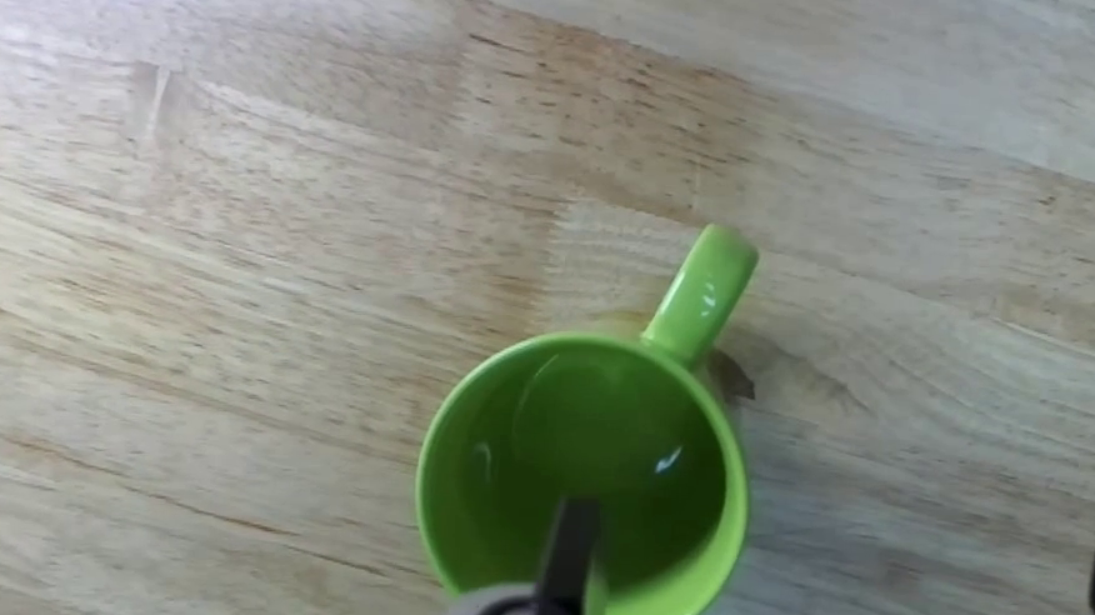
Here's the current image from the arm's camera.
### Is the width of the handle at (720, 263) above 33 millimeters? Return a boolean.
False

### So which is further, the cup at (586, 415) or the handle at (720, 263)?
The cup

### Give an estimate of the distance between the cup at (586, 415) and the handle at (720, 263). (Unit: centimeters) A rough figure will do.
10 centimeters

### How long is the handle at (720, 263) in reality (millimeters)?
39 millimeters

